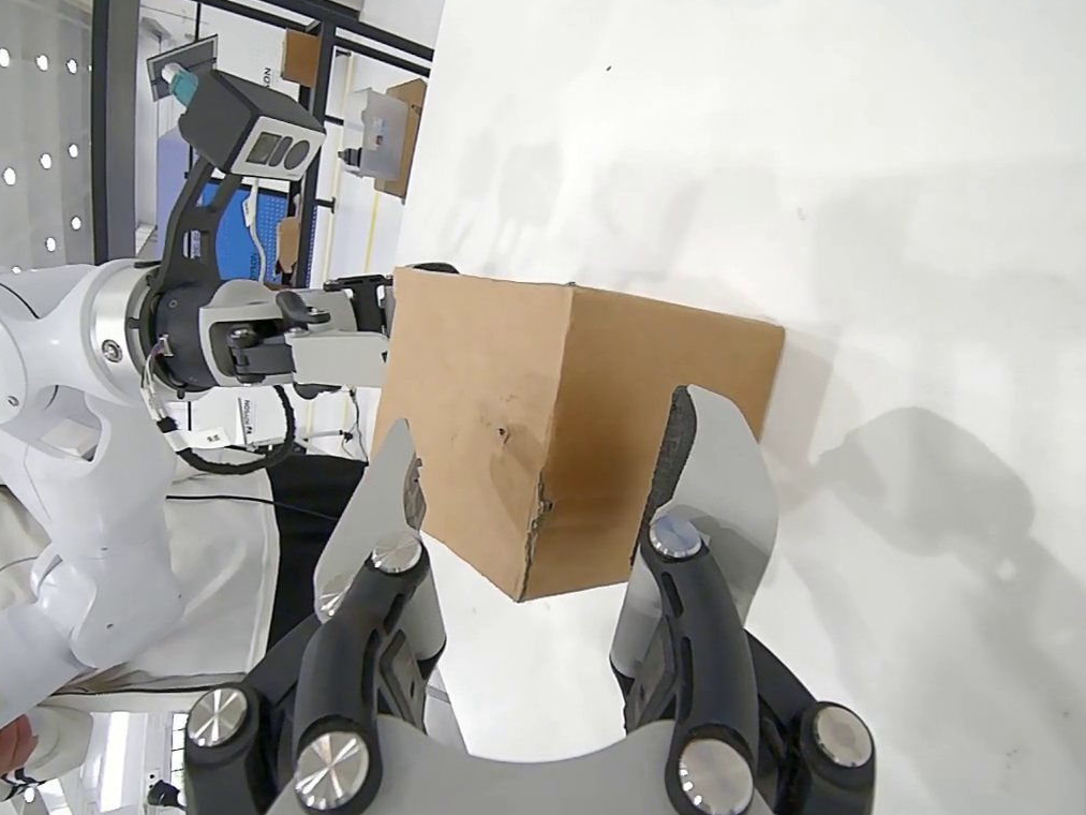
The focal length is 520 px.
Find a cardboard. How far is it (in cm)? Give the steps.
Pixel: (535, 398)
Edges: (552, 594), (592, 289)
Apparent size = √((592 − 552)² + (594 − 289)²) = 308 px
Real size ≈ 8.2 cm
Distance from the camera = focal length × real size / apparent size = 520 × 8.2 / 308 = 13.8 cm
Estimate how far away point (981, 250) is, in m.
0.112
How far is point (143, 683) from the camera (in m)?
0.653
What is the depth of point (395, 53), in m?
1.340
